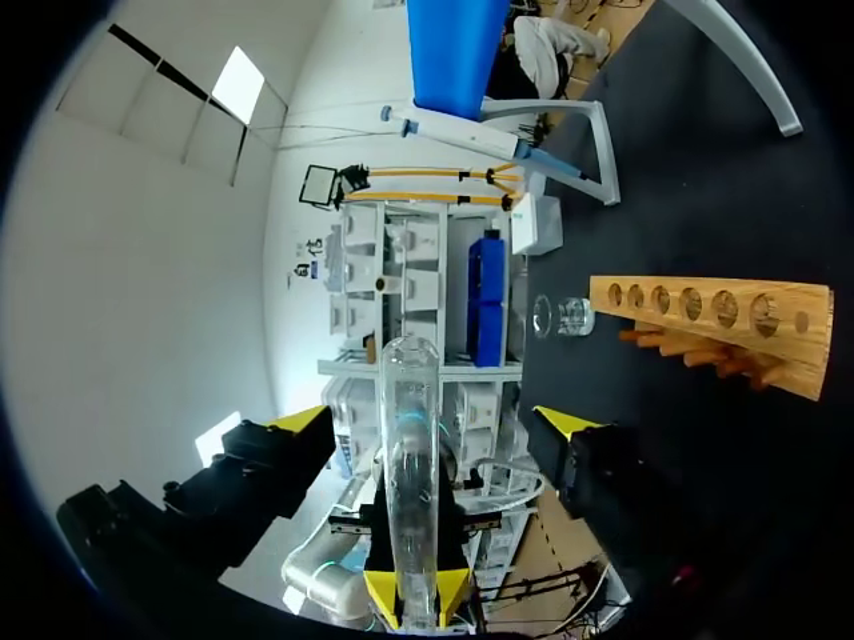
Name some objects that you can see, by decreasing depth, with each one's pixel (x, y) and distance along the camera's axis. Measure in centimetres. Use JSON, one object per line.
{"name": "white plastic bin", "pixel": [350, 316], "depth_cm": 194.1}
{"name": "white plastic bin", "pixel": [424, 328], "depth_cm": 191.0}
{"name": "white plastic bin", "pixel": [359, 272], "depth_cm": 187.3}
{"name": "white plastic bin", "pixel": [477, 444], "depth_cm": 186.2}
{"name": "white plastic bin", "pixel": [479, 399], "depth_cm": 182.2}
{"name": "white storage shelf", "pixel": [429, 244], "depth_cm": 181.1}
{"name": "blue plastic bin", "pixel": [485, 324], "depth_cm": 180.3}
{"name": "white plastic bin", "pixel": [359, 223], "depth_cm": 179.6}
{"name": "white plastic bin", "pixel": [411, 240], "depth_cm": 178.8}
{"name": "white plastic bin", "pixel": [420, 287], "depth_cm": 177.1}
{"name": "blue plastic bin", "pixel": [486, 256], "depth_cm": 175.0}
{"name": "white box", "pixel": [535, 222], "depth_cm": 47.7}
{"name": "small glass beaker", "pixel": [577, 318], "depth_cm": 37.4}

